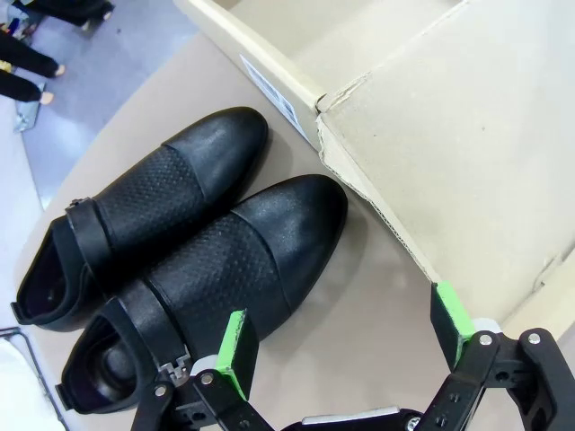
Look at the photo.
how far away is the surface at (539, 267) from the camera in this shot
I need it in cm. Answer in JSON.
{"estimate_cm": 20.1}
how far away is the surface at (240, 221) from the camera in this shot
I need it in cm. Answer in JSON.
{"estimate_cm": 22.1}
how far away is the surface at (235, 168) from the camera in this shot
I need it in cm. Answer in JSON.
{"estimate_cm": 23.8}
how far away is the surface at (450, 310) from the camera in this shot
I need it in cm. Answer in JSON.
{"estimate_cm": 10.5}
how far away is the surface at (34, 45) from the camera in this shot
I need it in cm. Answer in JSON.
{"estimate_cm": 187.0}
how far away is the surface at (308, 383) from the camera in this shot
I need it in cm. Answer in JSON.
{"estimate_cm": 24.5}
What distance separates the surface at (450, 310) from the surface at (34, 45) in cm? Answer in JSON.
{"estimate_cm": 323.9}
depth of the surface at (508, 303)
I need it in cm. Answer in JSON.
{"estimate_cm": 20.6}
